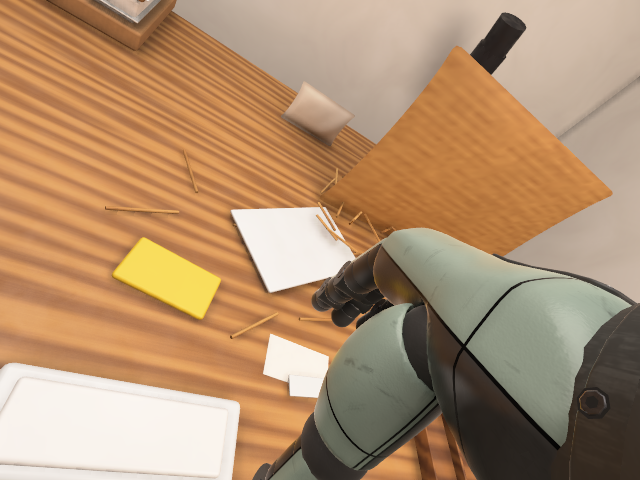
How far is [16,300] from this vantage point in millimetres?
433

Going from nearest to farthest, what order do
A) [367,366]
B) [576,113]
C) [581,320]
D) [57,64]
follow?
[581,320] → [367,366] → [57,64] → [576,113]

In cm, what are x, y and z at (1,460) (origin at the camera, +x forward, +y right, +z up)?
(32.7, -30.1, -20.8)

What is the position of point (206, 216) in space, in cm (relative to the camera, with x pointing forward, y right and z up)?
(69.5, -22.8, 4.7)

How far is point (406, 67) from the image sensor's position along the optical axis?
1.70 metres

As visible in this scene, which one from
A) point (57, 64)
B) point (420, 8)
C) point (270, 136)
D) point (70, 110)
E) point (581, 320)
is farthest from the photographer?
point (420, 8)

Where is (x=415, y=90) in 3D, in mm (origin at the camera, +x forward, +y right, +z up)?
(1782, 492, 770)

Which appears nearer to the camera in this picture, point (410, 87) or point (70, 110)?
point (70, 110)

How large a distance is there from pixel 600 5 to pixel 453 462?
6.402 ft

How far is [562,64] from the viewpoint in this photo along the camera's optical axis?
1.71 metres

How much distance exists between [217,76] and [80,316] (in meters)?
0.82

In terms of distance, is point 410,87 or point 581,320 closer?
point 581,320

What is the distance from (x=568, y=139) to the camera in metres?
1.95

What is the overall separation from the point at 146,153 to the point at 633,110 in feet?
7.28

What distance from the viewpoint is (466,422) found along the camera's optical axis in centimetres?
6.4

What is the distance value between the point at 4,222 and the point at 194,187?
30.8 centimetres

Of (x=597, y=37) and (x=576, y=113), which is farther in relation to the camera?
(x=576, y=113)

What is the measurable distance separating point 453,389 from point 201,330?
0.54 m

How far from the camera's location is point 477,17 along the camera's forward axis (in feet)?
5.07

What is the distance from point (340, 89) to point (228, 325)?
4.973 ft

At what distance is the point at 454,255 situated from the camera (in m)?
0.10

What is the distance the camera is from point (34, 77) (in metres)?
0.64

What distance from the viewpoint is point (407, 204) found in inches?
38.15
